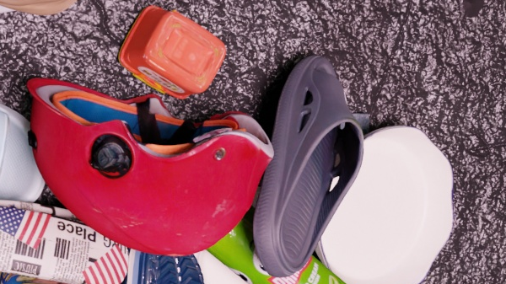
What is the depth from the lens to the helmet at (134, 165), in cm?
74.1
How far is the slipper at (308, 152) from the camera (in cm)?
78.9
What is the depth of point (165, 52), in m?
0.754
